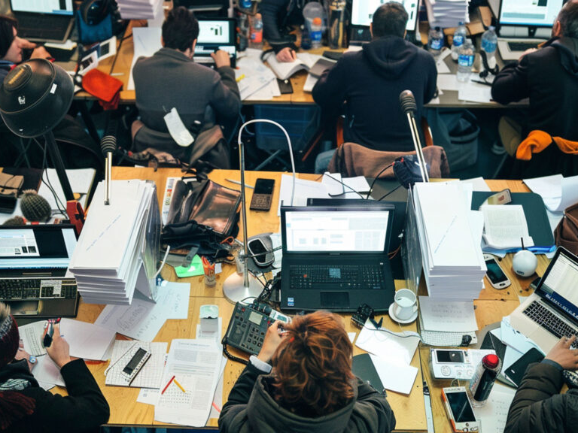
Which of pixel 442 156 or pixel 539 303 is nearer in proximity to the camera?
pixel 539 303

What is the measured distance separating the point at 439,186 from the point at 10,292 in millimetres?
1829

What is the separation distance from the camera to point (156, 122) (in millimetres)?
3515

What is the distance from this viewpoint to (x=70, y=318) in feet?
8.07

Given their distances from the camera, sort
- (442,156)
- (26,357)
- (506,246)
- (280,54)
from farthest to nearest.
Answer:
(280,54), (442,156), (506,246), (26,357)

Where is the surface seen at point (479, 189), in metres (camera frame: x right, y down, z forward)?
(0.95, -0.13, 3.05)

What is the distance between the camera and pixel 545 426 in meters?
1.98

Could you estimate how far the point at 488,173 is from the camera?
430 centimetres

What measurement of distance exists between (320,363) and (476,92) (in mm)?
2644

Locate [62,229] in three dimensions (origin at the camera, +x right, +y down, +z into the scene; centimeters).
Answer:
(-93, 5, 243)

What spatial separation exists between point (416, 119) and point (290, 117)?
87cm

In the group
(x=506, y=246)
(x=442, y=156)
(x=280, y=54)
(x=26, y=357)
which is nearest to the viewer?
(x=26, y=357)

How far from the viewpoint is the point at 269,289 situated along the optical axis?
2.55 meters

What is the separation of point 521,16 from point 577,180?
5.29 feet

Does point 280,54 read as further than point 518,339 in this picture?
Yes

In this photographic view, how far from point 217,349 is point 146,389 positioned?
0.30m

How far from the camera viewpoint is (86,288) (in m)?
2.21

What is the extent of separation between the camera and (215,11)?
3.97 metres

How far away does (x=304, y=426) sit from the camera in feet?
5.50

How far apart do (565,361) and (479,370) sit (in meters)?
0.33

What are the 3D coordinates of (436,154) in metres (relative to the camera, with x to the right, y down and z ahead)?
(0.76, -0.32, 3.15)

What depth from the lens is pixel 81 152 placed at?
135 inches

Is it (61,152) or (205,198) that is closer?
(205,198)
